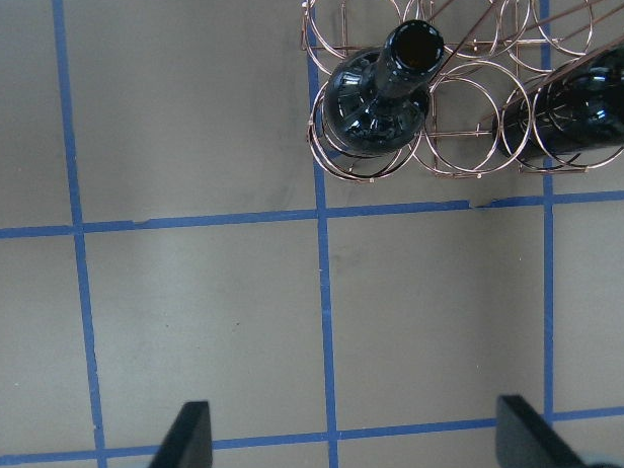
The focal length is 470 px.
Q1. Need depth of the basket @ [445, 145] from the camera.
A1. It's about 47.6 cm away.

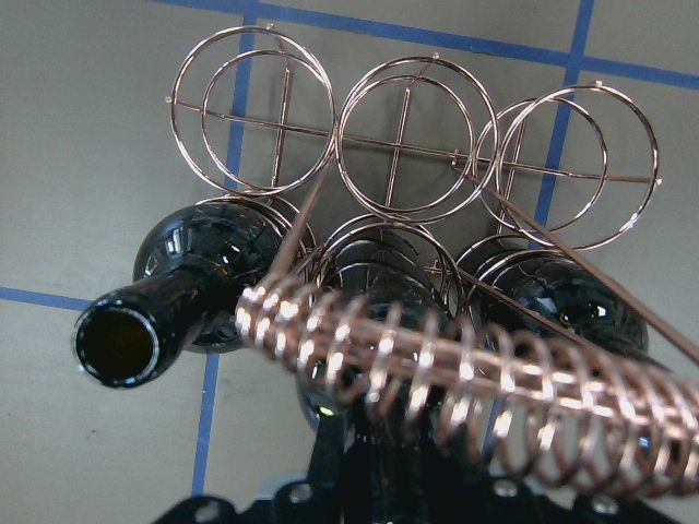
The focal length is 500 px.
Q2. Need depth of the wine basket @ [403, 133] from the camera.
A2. It's about 37.4 cm away.

